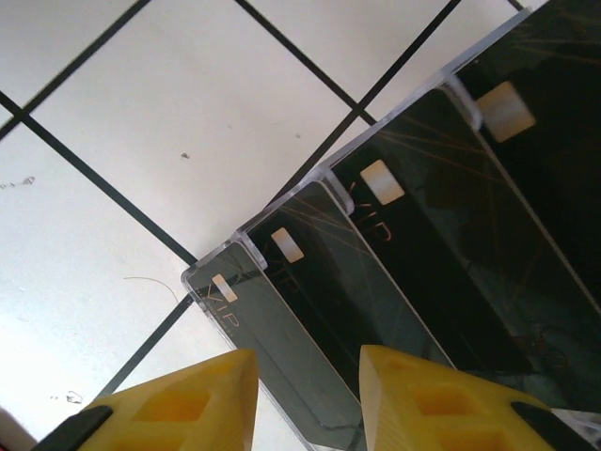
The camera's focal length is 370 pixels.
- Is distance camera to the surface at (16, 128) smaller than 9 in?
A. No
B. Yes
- B. Yes
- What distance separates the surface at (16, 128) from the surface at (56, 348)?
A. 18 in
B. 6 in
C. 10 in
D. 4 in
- D. 4 in
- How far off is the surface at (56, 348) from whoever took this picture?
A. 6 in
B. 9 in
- A. 6 in
